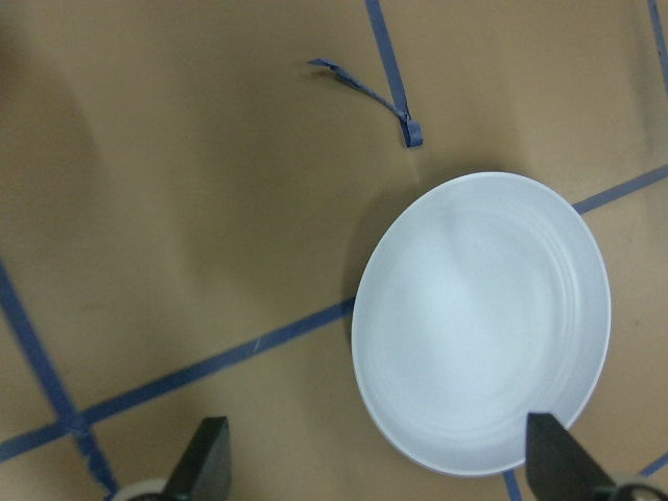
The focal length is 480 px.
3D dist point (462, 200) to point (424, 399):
13.5 centimetres
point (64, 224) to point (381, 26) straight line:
21.5 centimetres
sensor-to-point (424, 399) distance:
32.7 centimetres
